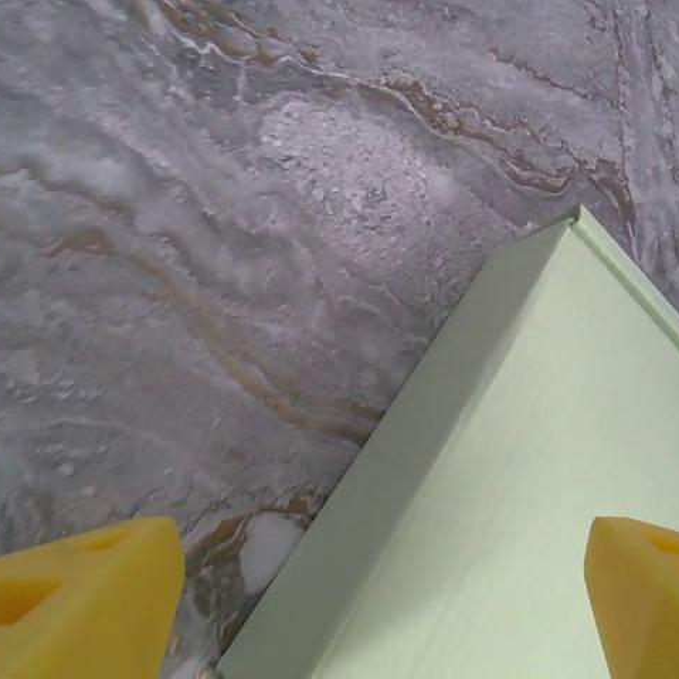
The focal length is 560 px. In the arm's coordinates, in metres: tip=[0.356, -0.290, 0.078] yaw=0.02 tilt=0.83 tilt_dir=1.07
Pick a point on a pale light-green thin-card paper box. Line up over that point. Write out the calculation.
Pale light-green thin-card paper box: at (564, 403)
Where the gripper would land: (272, 524)
Error right in the picture ≈ 0.064 m
Error up in the picture ≈ 0.031 m
Picture right, in the arm's axes = (cos(yaw), sin(yaw)) = (cos(0.02), sin(0.02)) = (1.000, 0.020)
Picture up, in the arm's axes = (-sin(yaw), cos(yaw)) = (-0.020, 1.000)
Move = error right × picture right + error up × picture up = 0.064 × (1.000, 0.020) + 0.031 × (-0.020, 1.000) = (0.063, 0.032) m
Target = tip + move = (0.356, -0.290) + (0.063, 0.032) = (0.419, -0.258) m
Distance to move = √(0.063² + 0.032²) = 0.071 m
Lined up before moving (within 0.02 m)? 0.071 ≥ 0.02, so no
